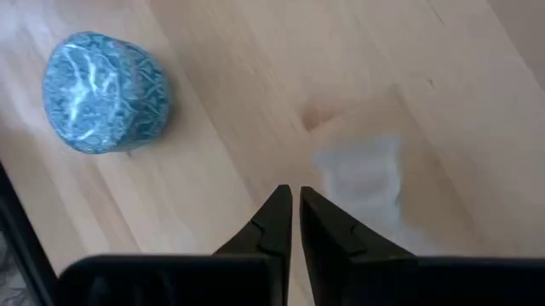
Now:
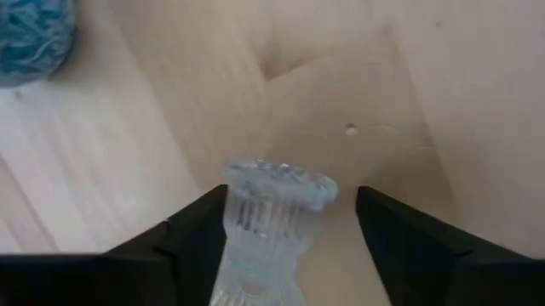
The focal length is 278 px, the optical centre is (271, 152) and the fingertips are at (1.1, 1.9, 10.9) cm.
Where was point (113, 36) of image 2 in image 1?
[196, 109]
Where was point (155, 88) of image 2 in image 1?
[225, 141]
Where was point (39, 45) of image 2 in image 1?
[154, 120]
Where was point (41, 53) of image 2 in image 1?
[155, 125]
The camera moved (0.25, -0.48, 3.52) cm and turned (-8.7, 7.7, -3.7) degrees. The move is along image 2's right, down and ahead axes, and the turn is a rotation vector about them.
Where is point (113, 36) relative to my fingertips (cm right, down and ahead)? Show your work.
Match in image 1: (196, 109)
Lens distortion: small
With the camera's turn undone = (196, 109) rotated by (8.7, -7.7, 3.7) degrees = (155, 55)
Disparity in x = 155 - 113 = 42 px
Pixels from centre = 155 - 271 = -116 px
Depth = (focal length * move right - pixels from centre * move ahead) / disparity = (278 * 0.25 - (-116) * 3.52) / 42 = (69.5 - (-408.32)) / 42 = 477.82 / 42 = 11.4 cm
Right of the camera = (x - centre x) * depth / focal length = (113 - 271) * 11.4 / 278 = -6.5 cm
Down from the camera = (y - centre y) * depth / focal length = (36 - 152) * 11.4 / 278 = -4.8 cm
From the fingertips = (right, down, depth) - fingertips = (-6.5, -4.8, 11.4) - (1.1, 1.9, 10.9) = (-7.6, -6.7, 0.5) cm
Between the fingers? no
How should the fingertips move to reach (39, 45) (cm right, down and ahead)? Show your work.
Match in image 1: (154, 120)
Lens distortion: small
With the camera's turn undone = (154, 120) rotated by (8.7, -7.7, 3.7) degrees = (106, 62)
Disparity in x = 106 - 39 = 67 px
Pixels from centre = 106 - 271 = -165 px
Depth = (focal length * move right - pixels from centre * move ahead) / disparity = (278 * 0.25 - (-165) * 3.52) / 67 = (69.5 - (-580.8)) / 67 = 650.3 / 67 = 9.7 cm
Right of the camera = (x - centre x) * depth / focal length = (39 - 271) * 9.7 / 278 = -8.1 cm
Down from the camera = (y - centre y) * depth / focal length = (45 - 152) * 9.7 / 278 = -3.7 cm
From the fingertips = (right, down, depth) - fingertips = (-8.1, -3.7, 9.7) - (1.1, 1.9, 10.9) = (-9.2, -5.6, -1.2) cm
Between the fingers? no
